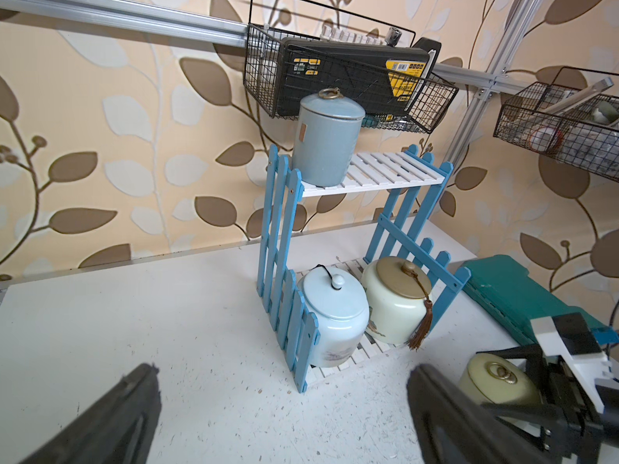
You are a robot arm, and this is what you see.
For the tool tip to get to the blue-grey canister at (330, 120), move it 49 mm right, 58 mm up and 249 mm forward.
